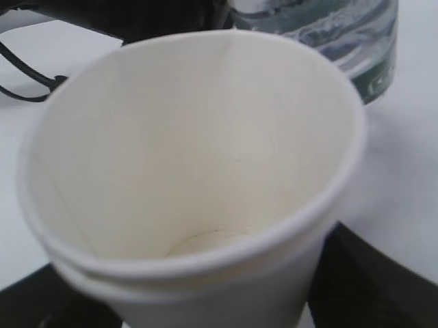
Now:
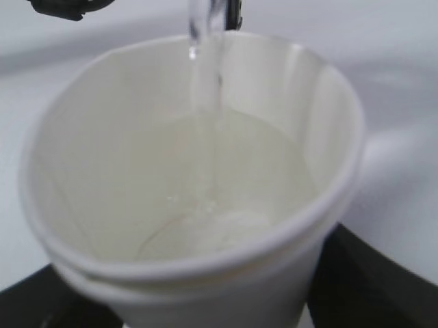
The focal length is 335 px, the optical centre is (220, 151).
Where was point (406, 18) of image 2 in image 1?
[418, 42]
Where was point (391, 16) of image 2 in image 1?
[403, 40]
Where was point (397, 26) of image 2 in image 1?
[410, 49]
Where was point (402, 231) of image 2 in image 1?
[421, 239]
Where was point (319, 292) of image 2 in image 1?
on the gripper
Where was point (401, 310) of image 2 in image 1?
on the gripper
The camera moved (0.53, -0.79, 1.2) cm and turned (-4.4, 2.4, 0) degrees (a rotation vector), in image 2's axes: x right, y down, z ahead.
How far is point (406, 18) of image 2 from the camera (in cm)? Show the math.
Match in image 1: (418, 42)
Lens distortion: small
Without the rotation = (418, 42) rotated by (4.4, -2.4, 0) degrees = (405, 16)
Parallax in y = 16 - 18 = -2 px, too small to triangulate
Estimated depth ≈ 34.8 cm
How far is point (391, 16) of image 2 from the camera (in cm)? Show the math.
Match in image 1: (403, 40)
Lens distortion: small
Without the rotation = (403, 40) rotated by (4.4, -2.4, 0) degrees = (390, 13)
Parallax in y = 13 - 16 = -3 px, too small to triangulate
Estimated depth ≈ 35.5 cm
